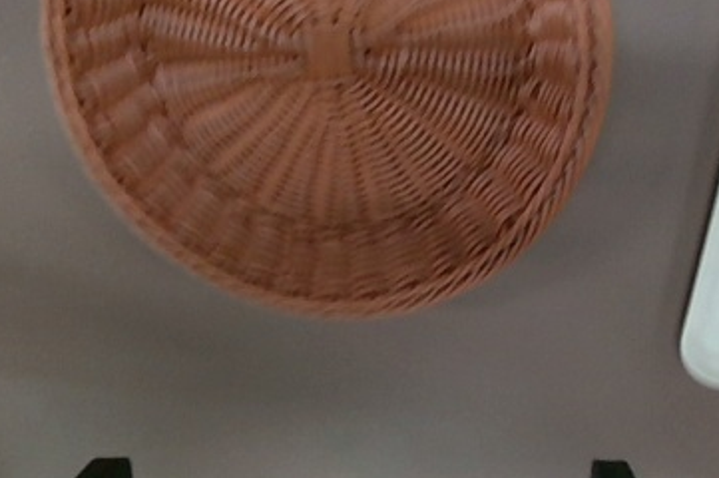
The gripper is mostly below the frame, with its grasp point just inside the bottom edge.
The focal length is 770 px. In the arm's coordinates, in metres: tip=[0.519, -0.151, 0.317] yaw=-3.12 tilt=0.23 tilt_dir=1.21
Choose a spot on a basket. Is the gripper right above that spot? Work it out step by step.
Basket: at (327, 30)
Spot straight below the gripper: (445, 120)
Error right in the image ~ -0.065 m
Error up in the image ~ 0.051 m
Image right, in the arm's axes = (cos(yaw), sin(yaw)) = (cos(-3.12), sin(-3.12)) = (-1.000, -0.022)
Image up, in the arm's axes = (-sin(yaw), cos(yaw)) = (0.022, -1.000)
Move = error right * image right + error up * image up = -0.065 * (-1.000, -0.022) + 0.051 * (0.022, -1.000) = (0.066, -0.050) m
New position = tip + move = (0.519, -0.151) + (0.066, -0.050) = (0.585, -0.201) m
Length of the move = sqrt(0.066**2 + (-0.050)**2) = 0.083 m
Lined up (within 0.02 m)? 0.083 >= 0.02, so no
